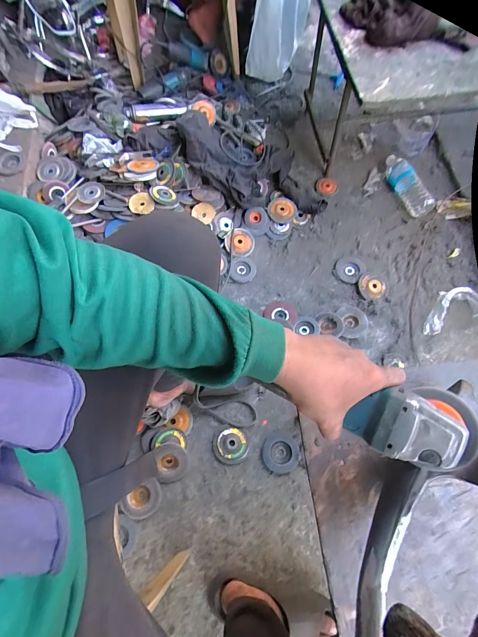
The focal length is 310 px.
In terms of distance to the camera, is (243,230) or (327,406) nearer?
(327,406)

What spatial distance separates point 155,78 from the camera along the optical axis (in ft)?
4.13

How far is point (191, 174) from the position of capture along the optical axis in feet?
3.39

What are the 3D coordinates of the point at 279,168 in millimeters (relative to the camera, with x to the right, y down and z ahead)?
(143, -526, 1084)

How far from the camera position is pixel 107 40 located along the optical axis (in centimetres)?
128.8

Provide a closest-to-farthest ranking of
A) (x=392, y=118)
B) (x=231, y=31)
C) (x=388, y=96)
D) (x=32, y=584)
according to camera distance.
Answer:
(x=32, y=584) < (x=388, y=96) < (x=392, y=118) < (x=231, y=31)

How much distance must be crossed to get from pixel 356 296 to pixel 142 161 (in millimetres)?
819

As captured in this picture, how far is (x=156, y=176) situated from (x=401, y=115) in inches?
36.12

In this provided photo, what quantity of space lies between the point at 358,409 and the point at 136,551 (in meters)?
0.71

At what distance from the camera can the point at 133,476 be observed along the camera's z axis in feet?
1.16

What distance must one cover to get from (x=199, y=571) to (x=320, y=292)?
80.6 cm

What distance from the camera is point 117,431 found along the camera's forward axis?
33.4cm

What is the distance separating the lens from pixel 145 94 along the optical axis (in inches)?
51.22

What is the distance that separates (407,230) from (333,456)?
92.0 centimetres

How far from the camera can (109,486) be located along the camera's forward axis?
322mm

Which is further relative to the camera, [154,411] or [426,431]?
[154,411]

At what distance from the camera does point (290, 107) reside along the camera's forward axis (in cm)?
132.3

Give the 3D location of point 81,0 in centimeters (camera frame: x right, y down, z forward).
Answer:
(-65.8, -133.4, 129.8)

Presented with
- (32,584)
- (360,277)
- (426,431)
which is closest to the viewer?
(32,584)

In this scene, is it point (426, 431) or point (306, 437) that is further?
point (306, 437)

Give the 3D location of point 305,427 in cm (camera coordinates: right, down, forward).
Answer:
(9.1, 15.0, 42.6)

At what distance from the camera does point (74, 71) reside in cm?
128.5

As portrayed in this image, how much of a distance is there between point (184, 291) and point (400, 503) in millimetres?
320
